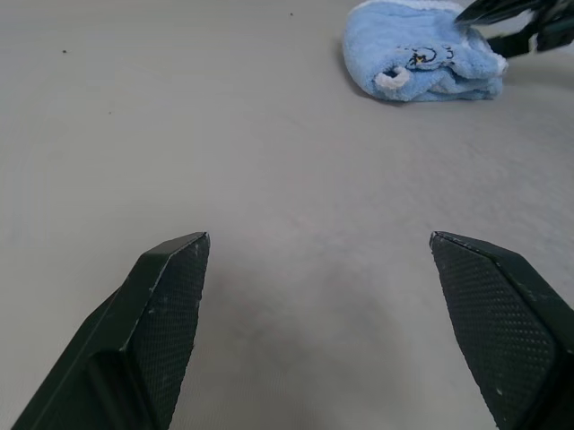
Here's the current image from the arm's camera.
Where along the depth axis is the surface at 375,366, counting from the camera? Answer: 123 mm
Range to the surface at 445,74? Answer: 297 mm
From the camera, how far is the surface at 462,317? Answer: 85 mm
Out of the surface at 443,35 and the surface at 377,372, which is closer in? Answer: the surface at 377,372
Can you estimate how far the surface at 365,324 is from the surface at 271,336? Answer: 38 mm
From the viewpoint of this shot, is the surface at 365,324 under 270 mm away? Answer: yes
